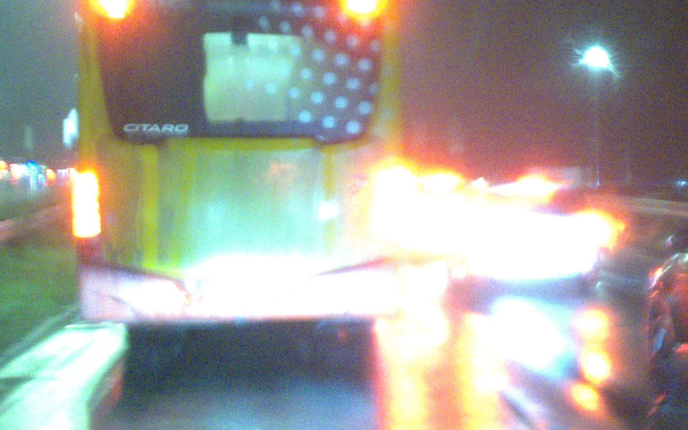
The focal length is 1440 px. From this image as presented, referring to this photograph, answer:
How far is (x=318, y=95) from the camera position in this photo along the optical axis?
424 inches

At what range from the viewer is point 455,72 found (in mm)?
58478

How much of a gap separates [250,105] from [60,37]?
4.83ft

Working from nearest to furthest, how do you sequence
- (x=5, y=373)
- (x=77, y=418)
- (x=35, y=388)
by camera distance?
(x=77, y=418)
(x=35, y=388)
(x=5, y=373)

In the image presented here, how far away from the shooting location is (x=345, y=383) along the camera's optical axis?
10593 millimetres

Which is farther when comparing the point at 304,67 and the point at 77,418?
the point at 304,67

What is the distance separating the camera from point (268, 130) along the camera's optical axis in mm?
10736

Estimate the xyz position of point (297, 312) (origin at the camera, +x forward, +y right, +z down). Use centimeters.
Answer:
(1079, -35, 72)

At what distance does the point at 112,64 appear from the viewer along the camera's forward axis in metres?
10.7

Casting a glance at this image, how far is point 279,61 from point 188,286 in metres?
1.80

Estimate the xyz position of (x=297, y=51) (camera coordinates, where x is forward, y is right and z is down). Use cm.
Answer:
(1072, -34, -121)

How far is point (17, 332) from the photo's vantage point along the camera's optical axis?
43.3 feet

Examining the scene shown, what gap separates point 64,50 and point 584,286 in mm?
9330

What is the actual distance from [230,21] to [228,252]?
1709 millimetres

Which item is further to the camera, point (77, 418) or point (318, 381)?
point (318, 381)

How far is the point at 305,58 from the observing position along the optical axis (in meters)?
10.8

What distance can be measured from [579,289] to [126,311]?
28.1ft

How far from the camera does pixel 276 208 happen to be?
423 inches

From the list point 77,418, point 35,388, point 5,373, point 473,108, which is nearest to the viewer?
point 77,418

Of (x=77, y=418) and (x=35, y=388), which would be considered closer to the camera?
(x=77, y=418)

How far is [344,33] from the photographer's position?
10756 mm

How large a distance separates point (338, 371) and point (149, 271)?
5.37 ft

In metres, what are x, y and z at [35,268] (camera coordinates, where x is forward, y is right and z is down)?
(19.83, -4.26, 0.74)
